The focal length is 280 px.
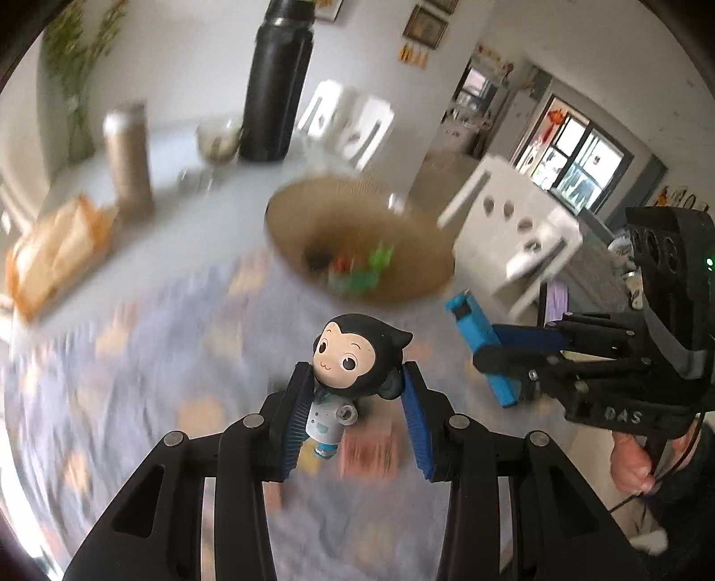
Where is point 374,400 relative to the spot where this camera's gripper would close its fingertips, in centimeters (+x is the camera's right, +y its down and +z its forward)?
(2.2, 7.5, 15.2)

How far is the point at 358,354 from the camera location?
109 mm

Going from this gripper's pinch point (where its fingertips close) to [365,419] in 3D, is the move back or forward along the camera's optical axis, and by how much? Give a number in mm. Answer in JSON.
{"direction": "forward", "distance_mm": 134}

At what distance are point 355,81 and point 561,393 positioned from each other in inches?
50.27

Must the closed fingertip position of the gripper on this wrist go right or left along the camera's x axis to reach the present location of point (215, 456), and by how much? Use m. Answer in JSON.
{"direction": "left", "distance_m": 0.039}

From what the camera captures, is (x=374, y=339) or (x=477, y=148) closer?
(x=374, y=339)

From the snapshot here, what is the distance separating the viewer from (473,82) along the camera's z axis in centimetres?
325.6

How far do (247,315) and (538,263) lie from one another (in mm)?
728

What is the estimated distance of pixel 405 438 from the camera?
0.262 m

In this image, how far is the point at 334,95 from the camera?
2.342ft

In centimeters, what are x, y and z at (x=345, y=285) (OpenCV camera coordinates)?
(-1.1, -1.6, 33.5)

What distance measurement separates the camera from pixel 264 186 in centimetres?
48.1

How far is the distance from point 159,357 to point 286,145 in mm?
487

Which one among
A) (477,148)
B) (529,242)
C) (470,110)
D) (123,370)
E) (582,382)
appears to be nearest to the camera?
(582,382)

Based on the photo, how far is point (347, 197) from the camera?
0.436 m

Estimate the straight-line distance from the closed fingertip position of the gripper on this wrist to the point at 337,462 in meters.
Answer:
0.157

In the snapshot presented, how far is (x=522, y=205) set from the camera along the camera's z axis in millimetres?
626

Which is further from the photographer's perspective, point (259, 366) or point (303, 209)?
point (303, 209)

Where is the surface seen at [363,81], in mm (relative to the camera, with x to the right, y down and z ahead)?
(41, -957, 933)

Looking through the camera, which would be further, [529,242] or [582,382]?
[529,242]

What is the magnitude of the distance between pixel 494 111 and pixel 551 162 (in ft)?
5.141

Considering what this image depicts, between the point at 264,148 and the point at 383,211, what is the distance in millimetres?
297

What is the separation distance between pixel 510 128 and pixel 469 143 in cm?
107.3

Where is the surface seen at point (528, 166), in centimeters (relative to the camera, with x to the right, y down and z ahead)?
(356.1, -270.0, 433.0)

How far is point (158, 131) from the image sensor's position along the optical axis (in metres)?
0.563

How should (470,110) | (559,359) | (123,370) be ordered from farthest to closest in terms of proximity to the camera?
1. (470,110)
2. (123,370)
3. (559,359)

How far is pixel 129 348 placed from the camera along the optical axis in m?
0.223
